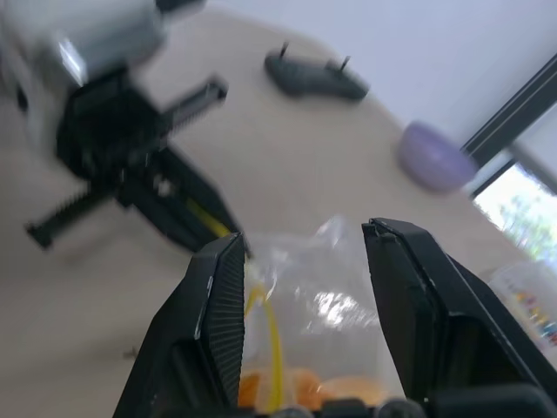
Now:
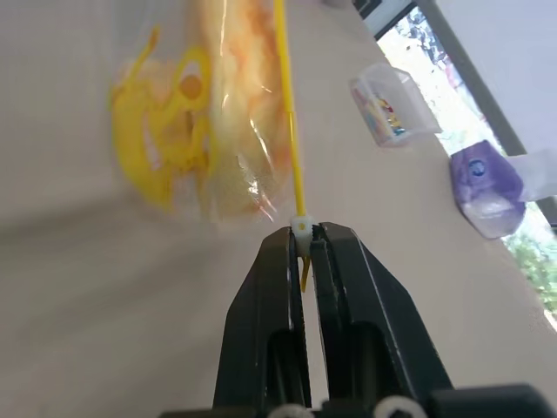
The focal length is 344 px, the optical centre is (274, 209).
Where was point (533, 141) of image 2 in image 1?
out of view
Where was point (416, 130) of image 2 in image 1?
out of view
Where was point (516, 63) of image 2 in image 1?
out of view
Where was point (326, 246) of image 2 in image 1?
on the gripper
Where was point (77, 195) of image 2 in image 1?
out of view
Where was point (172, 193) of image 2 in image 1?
out of view
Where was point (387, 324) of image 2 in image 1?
on the gripper
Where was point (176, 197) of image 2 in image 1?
out of view
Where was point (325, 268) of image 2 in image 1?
on the gripper
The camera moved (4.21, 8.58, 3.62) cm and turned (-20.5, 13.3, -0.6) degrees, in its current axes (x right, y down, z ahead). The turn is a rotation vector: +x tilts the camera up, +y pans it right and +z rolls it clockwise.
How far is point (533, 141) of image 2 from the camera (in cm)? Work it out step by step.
Same point in image 1: out of view, so can't triangulate
Depth by eye ≈ 62.7 cm
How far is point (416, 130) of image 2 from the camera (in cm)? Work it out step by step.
Same point in image 1: out of view, so can't triangulate
Depth by eye ≈ 44.6 cm
